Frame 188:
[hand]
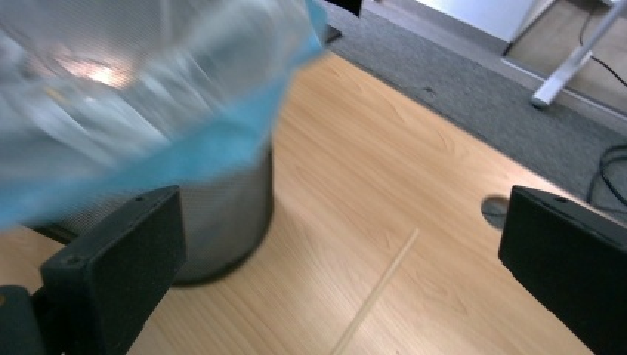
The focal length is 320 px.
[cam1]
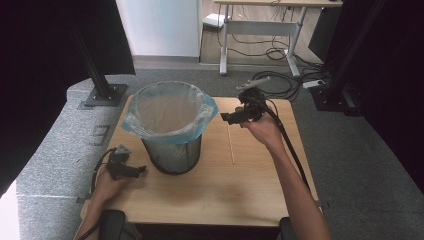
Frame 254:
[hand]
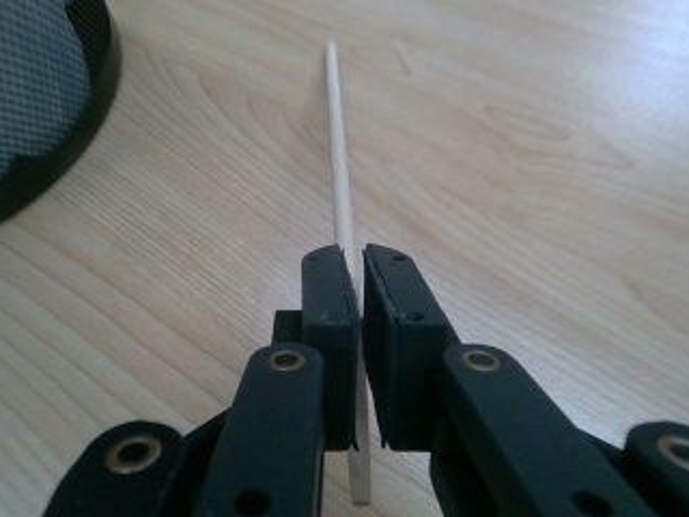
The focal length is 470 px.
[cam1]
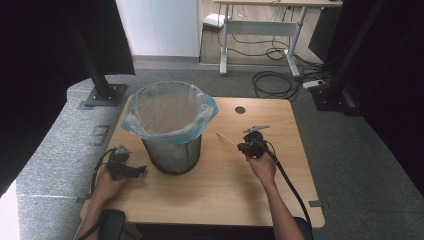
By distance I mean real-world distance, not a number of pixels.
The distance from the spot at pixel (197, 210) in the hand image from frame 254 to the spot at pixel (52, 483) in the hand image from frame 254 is 10.8 centimetres.
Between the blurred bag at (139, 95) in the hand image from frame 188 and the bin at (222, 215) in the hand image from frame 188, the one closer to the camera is the blurred bag.
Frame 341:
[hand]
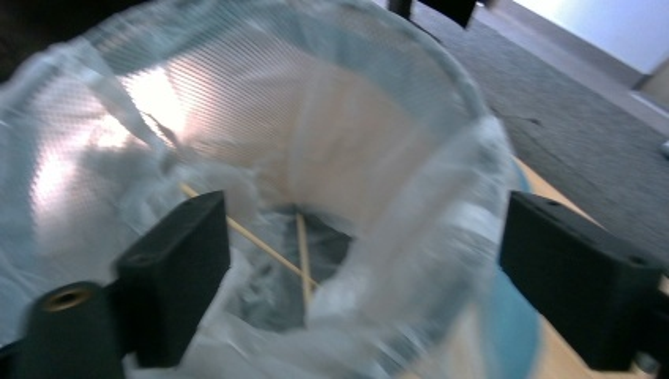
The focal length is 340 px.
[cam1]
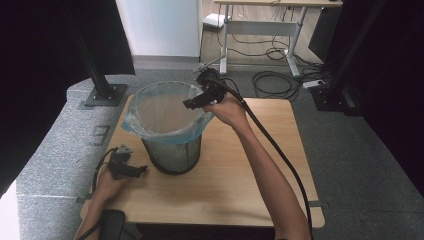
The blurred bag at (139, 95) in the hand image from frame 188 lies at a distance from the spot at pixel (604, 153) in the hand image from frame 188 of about 172.7 centimetres.
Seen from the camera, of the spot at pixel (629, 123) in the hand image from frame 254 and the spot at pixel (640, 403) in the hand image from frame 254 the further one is the spot at pixel (629, 123) in the hand image from frame 254.
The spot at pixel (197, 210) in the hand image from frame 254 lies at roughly 18.7 centimetres from the camera.
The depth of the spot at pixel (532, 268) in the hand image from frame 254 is 17.4 centimetres.
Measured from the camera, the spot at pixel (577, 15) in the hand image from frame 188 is 183.5 centimetres away.
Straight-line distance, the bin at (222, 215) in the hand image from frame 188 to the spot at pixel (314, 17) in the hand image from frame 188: 16.5 centimetres.
